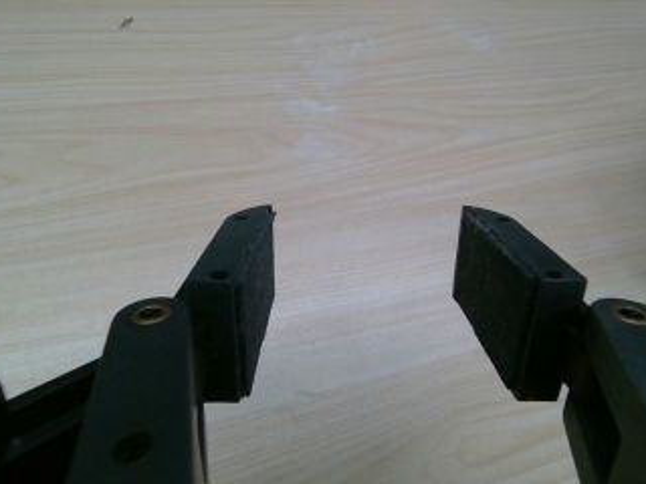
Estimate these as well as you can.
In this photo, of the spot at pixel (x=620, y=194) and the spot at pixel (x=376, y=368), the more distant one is the spot at pixel (x=620, y=194).
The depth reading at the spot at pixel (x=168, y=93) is 0.259 m.
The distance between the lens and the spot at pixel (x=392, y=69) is 0.303 m.
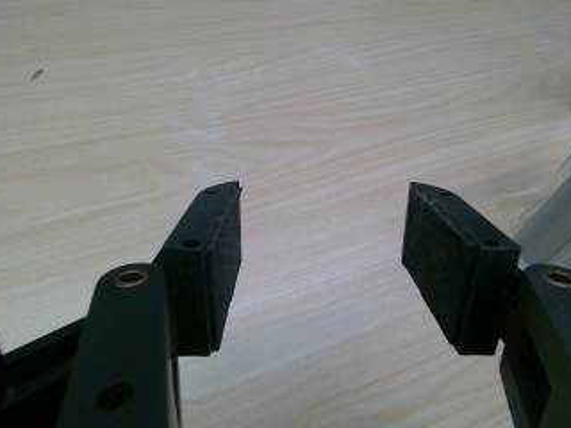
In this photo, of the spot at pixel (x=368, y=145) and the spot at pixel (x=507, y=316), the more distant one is the spot at pixel (x=368, y=145).
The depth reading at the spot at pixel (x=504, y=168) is 0.274 m.
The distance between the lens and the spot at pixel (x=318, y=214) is 0.234 m.
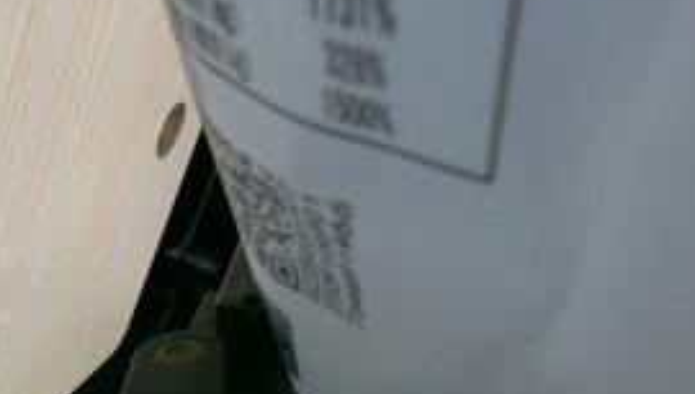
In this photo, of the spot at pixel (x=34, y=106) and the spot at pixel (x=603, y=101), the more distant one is the spot at pixel (x=34, y=106).
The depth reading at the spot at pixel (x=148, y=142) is 0.412 m.
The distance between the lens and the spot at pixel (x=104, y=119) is 0.328 m.
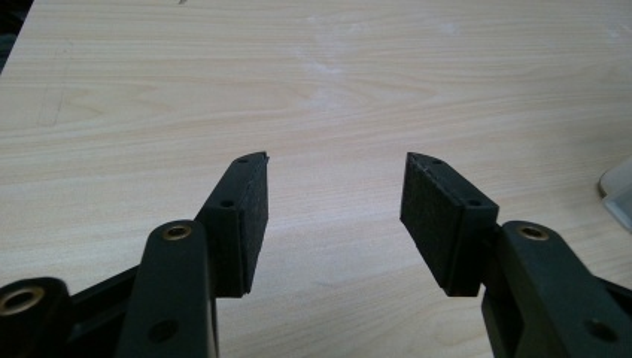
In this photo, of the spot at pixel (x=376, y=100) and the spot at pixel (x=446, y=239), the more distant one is the spot at pixel (x=376, y=100).
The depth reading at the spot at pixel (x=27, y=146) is 0.175 m.
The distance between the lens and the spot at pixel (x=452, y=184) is 0.089 m.
